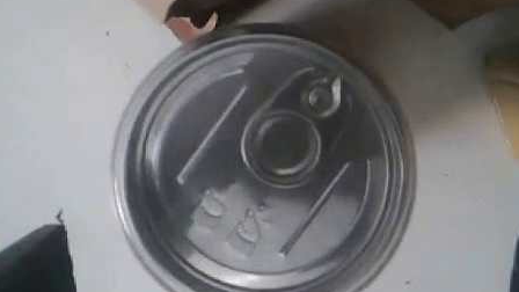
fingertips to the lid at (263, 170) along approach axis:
1.3 inches.
